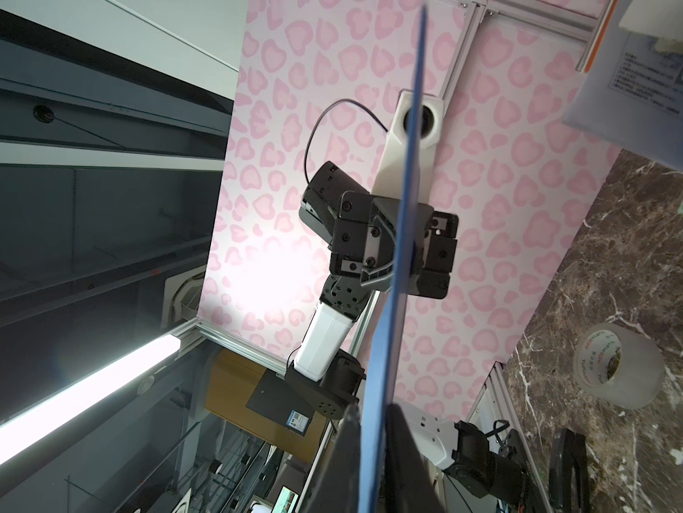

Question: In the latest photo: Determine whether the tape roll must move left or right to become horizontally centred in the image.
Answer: left

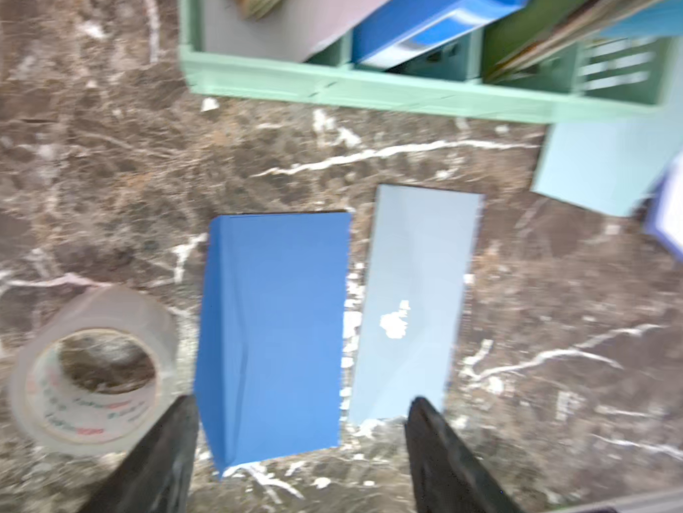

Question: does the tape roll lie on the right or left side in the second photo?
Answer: left

